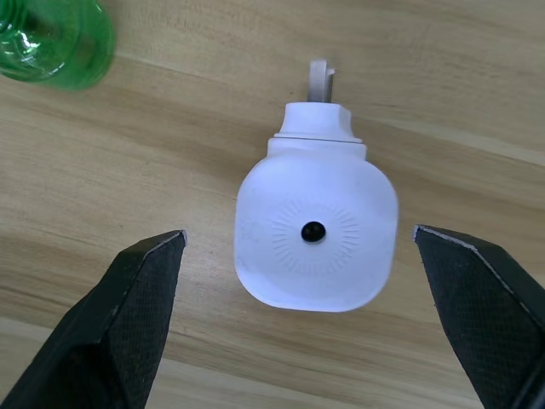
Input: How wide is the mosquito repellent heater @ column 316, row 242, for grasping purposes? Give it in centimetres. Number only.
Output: 4.9
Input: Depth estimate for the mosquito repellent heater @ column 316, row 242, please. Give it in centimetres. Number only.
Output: 10.6
